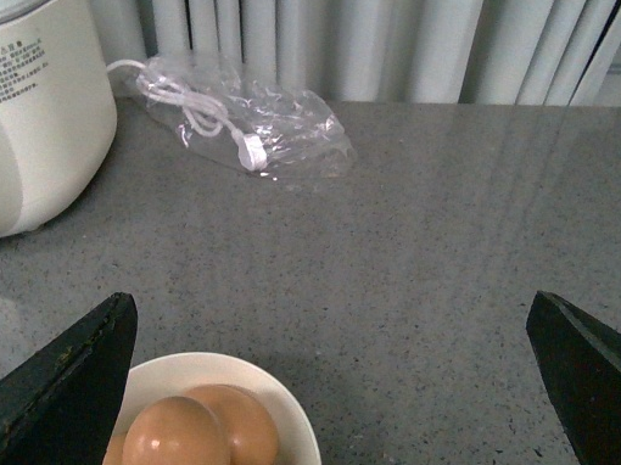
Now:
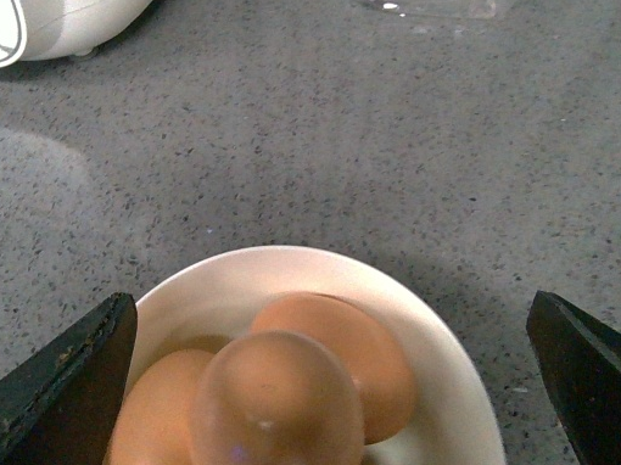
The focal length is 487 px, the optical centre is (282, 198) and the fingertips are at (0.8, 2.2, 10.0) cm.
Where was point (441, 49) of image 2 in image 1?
[302, 202]
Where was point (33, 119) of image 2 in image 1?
out of view
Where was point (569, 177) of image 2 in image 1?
[390, 284]
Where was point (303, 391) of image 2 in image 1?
[189, 428]
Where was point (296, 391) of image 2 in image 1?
[184, 429]
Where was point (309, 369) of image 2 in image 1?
[193, 415]
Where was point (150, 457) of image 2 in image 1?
out of view
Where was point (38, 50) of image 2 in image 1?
[0, 232]
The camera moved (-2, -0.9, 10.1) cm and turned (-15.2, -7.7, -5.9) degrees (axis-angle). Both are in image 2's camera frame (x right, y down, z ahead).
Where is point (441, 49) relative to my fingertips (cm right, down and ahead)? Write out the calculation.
Same point in image 1: (302, 202)
Lens distortion: small
Without the rotation = (302, 202) rotated by (15.2, 7.7, 5.9) degrees = (377, 75)
Parallax in x = 377 - 441 = -64 px
Pixels from centre = 377 - 282 = 95 px
Depth = (focal length * move right - pixels from centre * move ahead) / parallax = (487 * (-2) - 95 * 10.1) / (-64) = (-974 - 959.5) / (-64) = -1933.5 / (-64) = 30.2 cm
Right of the camera = (x - centre x) * depth / focal length = (441 - 282) * 30.2 / 487 = 9.9 cm
Down from the camera = (y - centre y) * depth / focal length = (49 - 198) * 30.2 / 487 = -9.2 cm
Offset = (right, down, depth) - fingertips = (9.9, -9.2, 30.2) - (0.8, 2.2, 10.0) = (9.1, -11.4, 20.2) cm
Between the fingers? no
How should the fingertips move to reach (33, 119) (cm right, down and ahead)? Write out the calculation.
Same point in image 1: out of view, so can't triangulate
Depth ~ 26.7 cm
Right of the camera ~ -13.8 cm
Down from the camera ~ -4.4 cm
Offset = (right, down, depth) - fingertips = (-13.8, -4.4, 26.7) - (0.8, 2.2, 10.0) = (-14.6, -6.6, 16.7) cm
Between the fingers? no
